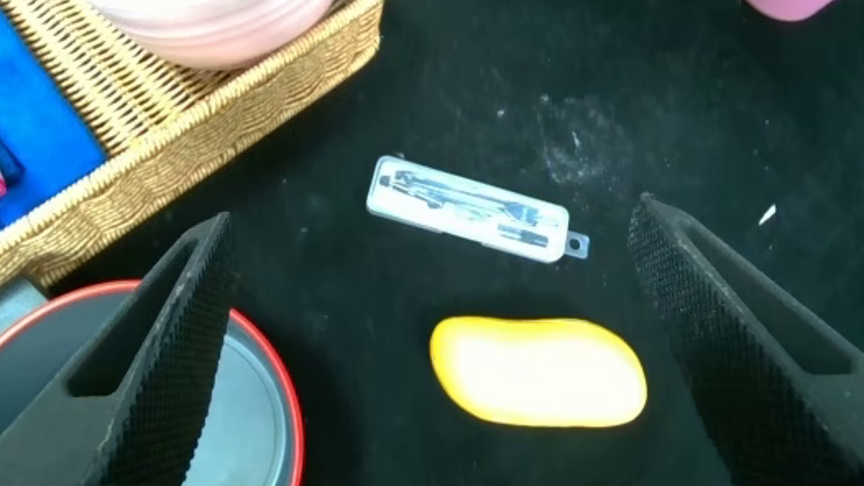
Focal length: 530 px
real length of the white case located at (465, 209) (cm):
14.5
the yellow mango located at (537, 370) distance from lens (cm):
27.3
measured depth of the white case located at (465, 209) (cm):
32.7
